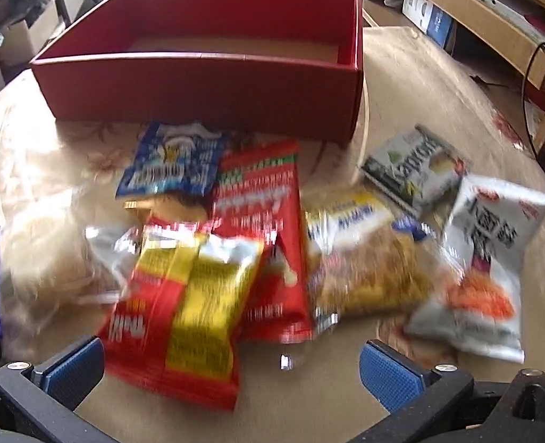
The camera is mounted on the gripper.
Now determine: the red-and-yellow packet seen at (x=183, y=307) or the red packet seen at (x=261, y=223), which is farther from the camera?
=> the red packet
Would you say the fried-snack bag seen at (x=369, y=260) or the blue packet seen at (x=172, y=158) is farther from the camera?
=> the blue packet
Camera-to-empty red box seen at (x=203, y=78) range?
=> around 276mm
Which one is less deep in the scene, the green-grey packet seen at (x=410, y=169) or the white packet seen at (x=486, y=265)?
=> the white packet
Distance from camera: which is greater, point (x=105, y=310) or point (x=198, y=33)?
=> point (x=198, y=33)
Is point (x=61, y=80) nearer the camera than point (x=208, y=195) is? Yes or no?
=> no
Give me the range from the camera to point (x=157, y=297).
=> around 179mm
